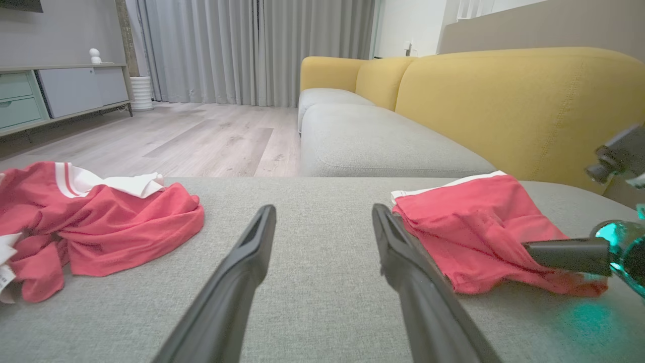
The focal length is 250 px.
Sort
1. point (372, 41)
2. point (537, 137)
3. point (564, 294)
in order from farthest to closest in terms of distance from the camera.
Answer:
point (372, 41), point (537, 137), point (564, 294)

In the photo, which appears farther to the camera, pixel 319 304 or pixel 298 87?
pixel 298 87

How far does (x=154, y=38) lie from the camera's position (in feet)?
10.04

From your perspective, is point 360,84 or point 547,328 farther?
point 360,84

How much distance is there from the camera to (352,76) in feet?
8.64

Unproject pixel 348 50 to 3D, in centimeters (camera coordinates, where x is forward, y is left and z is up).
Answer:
(333.6, -35.8, 194.5)

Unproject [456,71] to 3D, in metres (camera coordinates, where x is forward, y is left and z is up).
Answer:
(1.014, -0.559, 0.508)

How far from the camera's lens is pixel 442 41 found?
1651mm

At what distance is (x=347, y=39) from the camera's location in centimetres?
327.6

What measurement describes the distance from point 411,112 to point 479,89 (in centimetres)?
54.5

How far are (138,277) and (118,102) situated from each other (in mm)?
2826

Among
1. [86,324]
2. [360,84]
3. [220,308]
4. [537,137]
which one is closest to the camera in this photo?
[220,308]

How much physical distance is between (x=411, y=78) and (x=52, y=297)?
63.92 inches

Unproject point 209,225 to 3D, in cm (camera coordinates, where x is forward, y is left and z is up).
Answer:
(29.4, 13.6, -3.9)

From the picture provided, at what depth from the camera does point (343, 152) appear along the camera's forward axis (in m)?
0.69

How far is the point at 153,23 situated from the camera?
2.99 metres

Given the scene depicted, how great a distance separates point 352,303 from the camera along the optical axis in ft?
0.69

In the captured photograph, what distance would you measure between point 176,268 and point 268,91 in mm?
3630

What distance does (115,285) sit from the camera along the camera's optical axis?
0.693 ft

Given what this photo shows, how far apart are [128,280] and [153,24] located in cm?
405.9

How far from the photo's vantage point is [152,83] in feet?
10.73

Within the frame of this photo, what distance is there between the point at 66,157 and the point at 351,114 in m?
1.72

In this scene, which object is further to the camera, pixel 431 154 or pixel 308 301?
pixel 431 154
